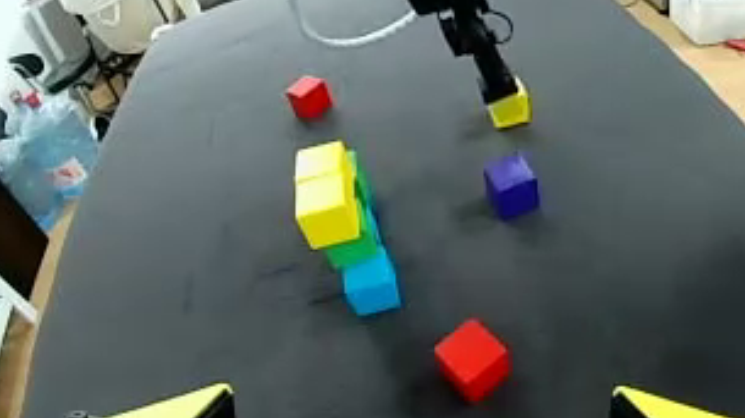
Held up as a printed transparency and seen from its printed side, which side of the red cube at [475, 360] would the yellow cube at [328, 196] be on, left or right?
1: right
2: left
2
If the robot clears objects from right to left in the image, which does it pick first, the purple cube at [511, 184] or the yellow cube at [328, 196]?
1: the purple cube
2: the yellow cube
1
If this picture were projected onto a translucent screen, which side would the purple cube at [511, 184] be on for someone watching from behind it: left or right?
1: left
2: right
1
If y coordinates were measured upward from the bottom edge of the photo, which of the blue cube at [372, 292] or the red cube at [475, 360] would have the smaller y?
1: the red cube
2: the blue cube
1
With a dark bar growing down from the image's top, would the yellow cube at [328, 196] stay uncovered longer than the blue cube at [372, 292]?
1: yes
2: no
2
